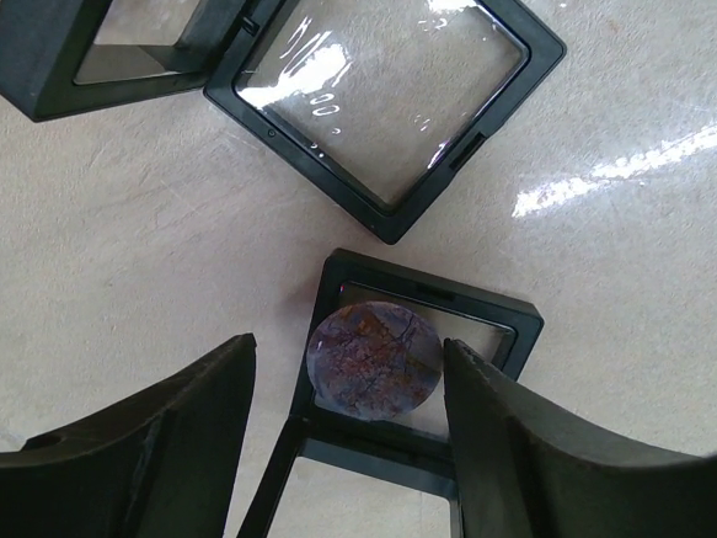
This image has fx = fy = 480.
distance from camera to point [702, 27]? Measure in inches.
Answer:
4.6
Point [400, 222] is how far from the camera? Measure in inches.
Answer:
5.5
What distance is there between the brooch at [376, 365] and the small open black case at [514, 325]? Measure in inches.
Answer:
1.8
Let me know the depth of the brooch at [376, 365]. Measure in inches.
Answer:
5.5
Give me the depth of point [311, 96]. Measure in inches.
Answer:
5.4
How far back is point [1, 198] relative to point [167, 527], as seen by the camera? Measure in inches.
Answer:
3.2
